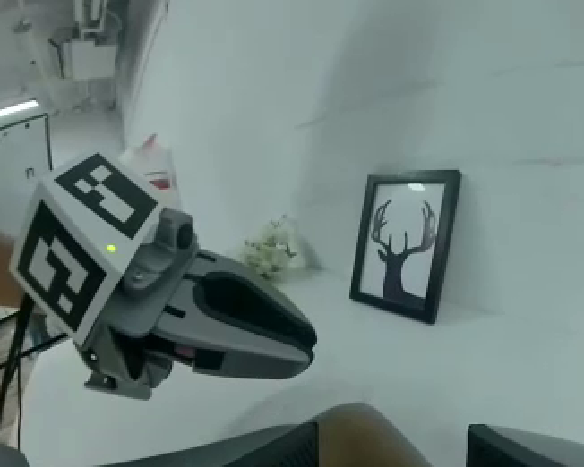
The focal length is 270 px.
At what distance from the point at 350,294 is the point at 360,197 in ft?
0.551

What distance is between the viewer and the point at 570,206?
19.3cm

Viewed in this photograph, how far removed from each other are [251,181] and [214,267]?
2.042 ft

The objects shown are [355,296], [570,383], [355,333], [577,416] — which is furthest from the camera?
[355,296]

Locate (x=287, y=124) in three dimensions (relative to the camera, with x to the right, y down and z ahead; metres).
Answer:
(-0.018, -0.240, 0.617)

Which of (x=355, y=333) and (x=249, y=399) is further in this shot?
(x=355, y=333)

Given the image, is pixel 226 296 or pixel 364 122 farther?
pixel 364 122

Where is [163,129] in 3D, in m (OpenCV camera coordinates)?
(-0.559, -0.445, 1.203)

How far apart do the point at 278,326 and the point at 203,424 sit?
0.148 meters

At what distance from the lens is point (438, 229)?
1.033ft

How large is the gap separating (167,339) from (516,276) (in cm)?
35.5

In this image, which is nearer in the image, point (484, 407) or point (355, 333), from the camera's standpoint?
point (484, 407)

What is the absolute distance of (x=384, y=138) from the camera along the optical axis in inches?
15.99

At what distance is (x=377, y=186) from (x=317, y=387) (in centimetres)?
29.9

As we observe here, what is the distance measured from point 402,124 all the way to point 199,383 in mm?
439

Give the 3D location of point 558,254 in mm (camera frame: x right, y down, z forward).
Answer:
(290, 10, 207)

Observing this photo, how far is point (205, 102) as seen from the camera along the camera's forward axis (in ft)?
3.369

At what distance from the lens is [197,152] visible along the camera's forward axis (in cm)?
116.2

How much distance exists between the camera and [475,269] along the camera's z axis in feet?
0.981

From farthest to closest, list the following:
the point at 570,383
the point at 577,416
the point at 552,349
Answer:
the point at 552,349
the point at 570,383
the point at 577,416

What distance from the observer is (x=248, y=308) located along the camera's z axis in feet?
0.680

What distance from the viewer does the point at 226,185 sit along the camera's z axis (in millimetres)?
957

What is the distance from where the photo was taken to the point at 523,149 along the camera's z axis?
23.3cm
